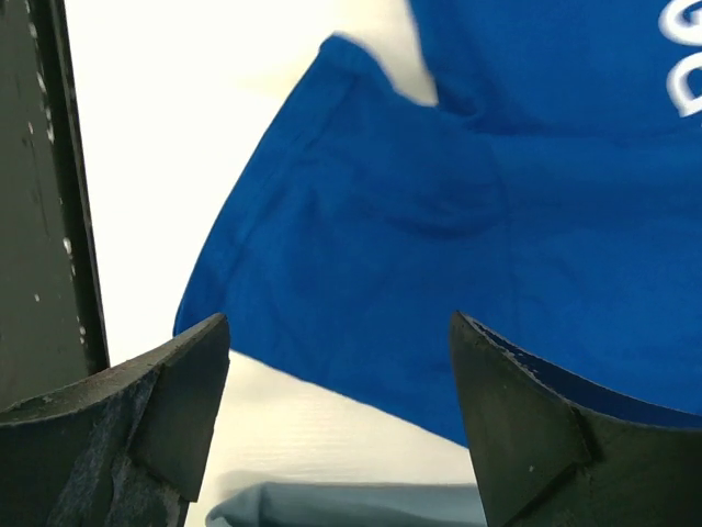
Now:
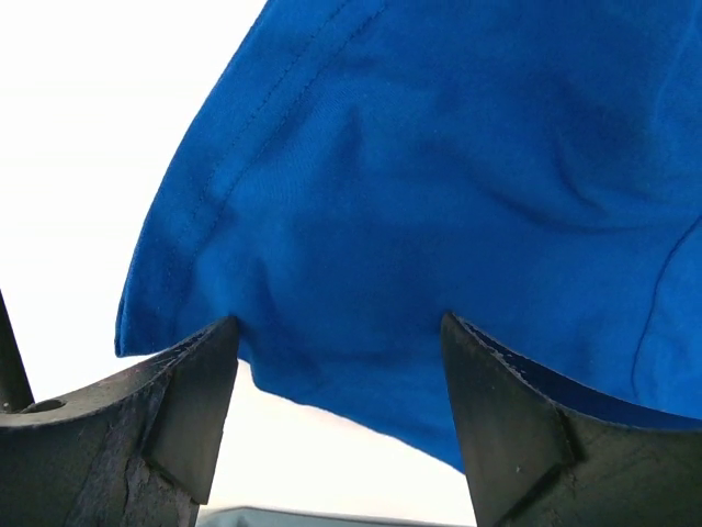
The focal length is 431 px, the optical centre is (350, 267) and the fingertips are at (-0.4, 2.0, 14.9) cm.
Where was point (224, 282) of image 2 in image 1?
[244, 298]
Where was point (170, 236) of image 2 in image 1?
[211, 267]
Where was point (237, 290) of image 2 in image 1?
[253, 302]
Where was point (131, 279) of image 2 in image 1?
[188, 296]
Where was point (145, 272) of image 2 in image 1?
[196, 291]
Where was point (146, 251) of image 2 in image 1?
[196, 277]
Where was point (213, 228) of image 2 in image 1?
[237, 262]
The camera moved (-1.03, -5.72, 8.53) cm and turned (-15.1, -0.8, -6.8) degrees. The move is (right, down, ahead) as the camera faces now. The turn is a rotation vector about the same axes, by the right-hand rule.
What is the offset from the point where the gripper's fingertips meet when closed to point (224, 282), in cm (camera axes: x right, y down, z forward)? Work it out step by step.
Same point in image 1: (244, 298)
Lens distortion: small
With the camera's turn undone = (244, 298) rotated by (15.1, 0.8, 6.8) degrees = (252, 171)
Parallax in y = 171 - 282 = -111 px
Pixels from centre = 171 - 267 = -96 px
Depth = (focal length · move down - pixels from centre · move ahead) / parallax = (431 · (-5.72) - (-96) · 8.53) / (-111) = (-2465.32 - (-818.88)) / (-111) = -1646.44 / (-111) = 14.8 cm
Right of the camera = (x - centre x) · depth / focal length = (224 - 350) · 14.8 / 431 = -4.3 cm
Down from the camera = (y - centre y) · depth / focal length = (282 - 267) · 14.8 / 431 = 0.5 cm
From the fingertips = (right, down, depth) - fingertips = (-4.3, 0.5, 14.8) - (-0.4, 2.0, 14.9) = (-3.9, -1.5, -0.1) cm
Between the fingers? maybe
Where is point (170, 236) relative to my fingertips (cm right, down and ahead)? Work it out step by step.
Same point in image 1: (211, 267)
Lens distortion: small
With the camera's turn undone = (211, 267) rotated by (15.1, 0.8, 6.8) degrees = (220, 134)
Parallax in y = 134 - 236 = -102 px
Pixels from centre = 134 - 267 = -133 px
Depth = (focal length · move down - pixels from centre · move ahead) / parallax = (431 · (-5.72) - (-133) · 8.53) / (-102) = (-2465.32 - (-1134.49)) / (-102) = -1330.83 / (-102) = 13.0 cm
Right of the camera = (x - centre x) · depth / focal length = (170 - 350) · 13.0 / 431 = -5.4 cm
Down from the camera = (y - centre y) · depth / focal length = (236 - 267) · 13.0 / 431 = -0.9 cm
From the fingertips = (right, down, depth) - fingertips = (-5.4, -0.9, 13.0) - (-0.4, 2.0, 14.9) = (-5.0, -2.9, -1.9) cm
Between the fingers? no
